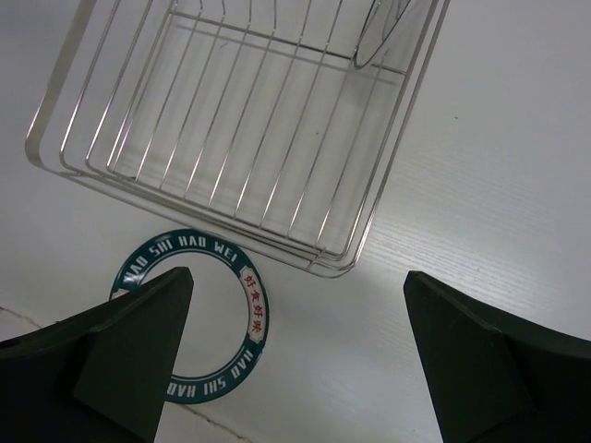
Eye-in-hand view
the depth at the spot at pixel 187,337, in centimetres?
The spot at pixel 187,337 sits about 38.6 cm away.
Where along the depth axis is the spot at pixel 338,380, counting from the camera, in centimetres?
36.1 cm from the camera.
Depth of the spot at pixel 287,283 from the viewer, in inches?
Roughly 14.9 in from the viewpoint.
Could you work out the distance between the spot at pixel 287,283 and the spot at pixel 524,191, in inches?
Roughly 9.9 in.
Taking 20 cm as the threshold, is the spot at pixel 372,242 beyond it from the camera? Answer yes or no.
Yes.
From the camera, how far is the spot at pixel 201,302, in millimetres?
388 mm.
